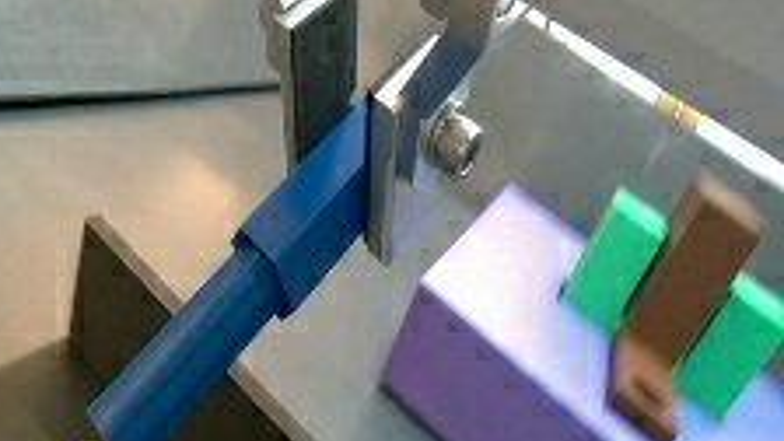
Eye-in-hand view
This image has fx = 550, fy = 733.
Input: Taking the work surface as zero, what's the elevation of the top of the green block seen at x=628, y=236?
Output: 108 millimetres
